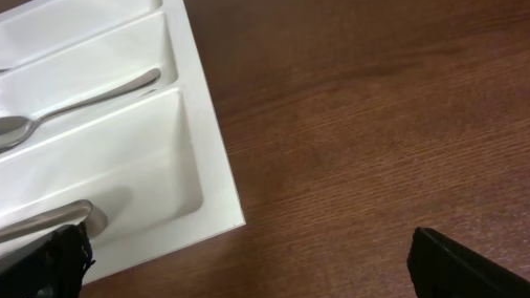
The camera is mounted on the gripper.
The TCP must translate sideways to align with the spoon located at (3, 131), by 22.1 centimetres left.
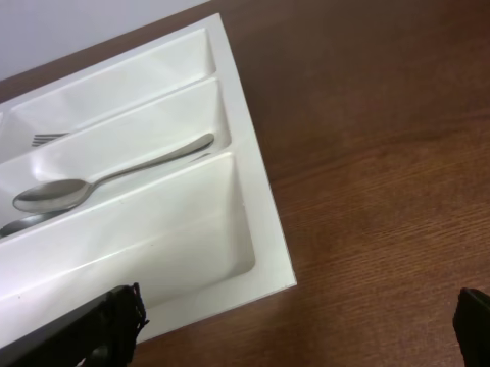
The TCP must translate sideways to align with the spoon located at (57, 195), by 22.3 centimetres left.
